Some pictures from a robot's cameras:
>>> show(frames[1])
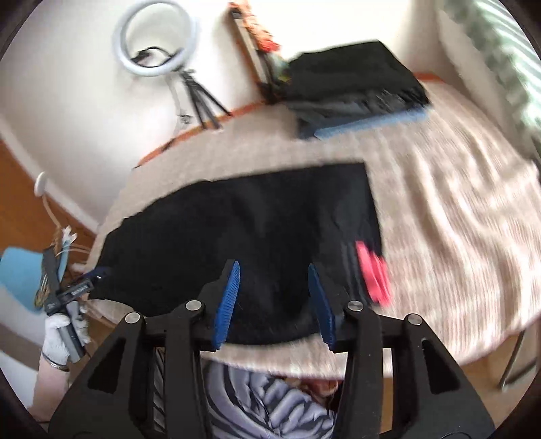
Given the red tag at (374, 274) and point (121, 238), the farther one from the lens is point (121, 238).
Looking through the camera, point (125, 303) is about 286 millimeters away.
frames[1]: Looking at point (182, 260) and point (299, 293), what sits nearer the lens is point (299, 293).
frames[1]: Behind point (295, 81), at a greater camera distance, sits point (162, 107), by 298 millimeters.
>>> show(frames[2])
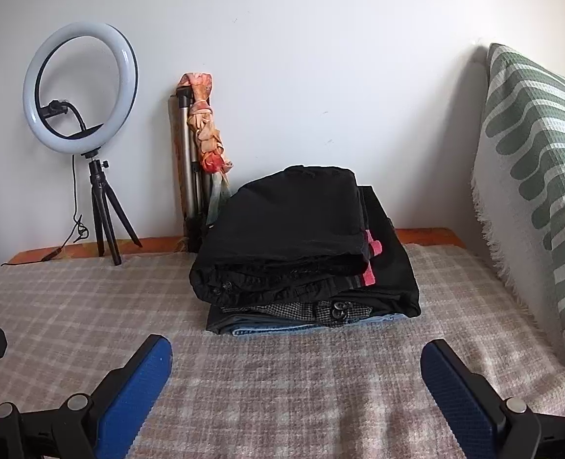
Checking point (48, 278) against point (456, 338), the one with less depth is point (456, 338).
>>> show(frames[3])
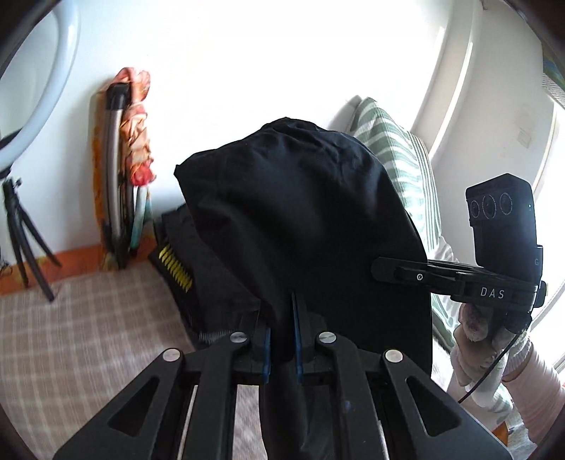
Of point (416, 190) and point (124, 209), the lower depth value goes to point (124, 209).
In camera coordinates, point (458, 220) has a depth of 867 millimeters.
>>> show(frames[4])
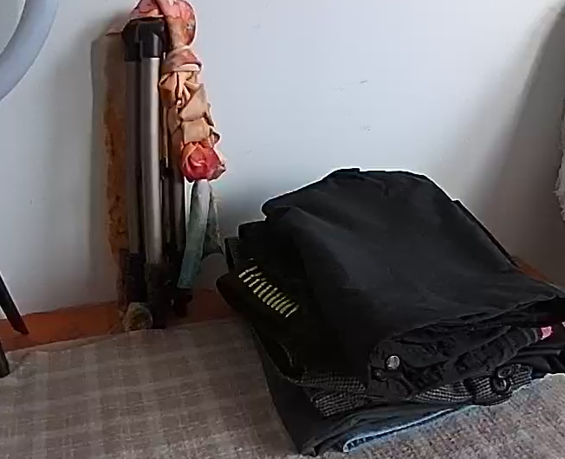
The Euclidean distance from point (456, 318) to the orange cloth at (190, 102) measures 296 millimeters.
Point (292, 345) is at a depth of 354 millimeters.
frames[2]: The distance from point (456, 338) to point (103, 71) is 742 millimeters.
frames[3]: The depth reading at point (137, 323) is 249 millimeters.
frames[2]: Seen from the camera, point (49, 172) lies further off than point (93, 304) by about 144 millimeters.
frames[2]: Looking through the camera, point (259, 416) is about 244 millimeters away.
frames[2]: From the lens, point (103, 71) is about 461 millimeters away.
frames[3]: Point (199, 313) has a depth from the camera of 217 millimeters.
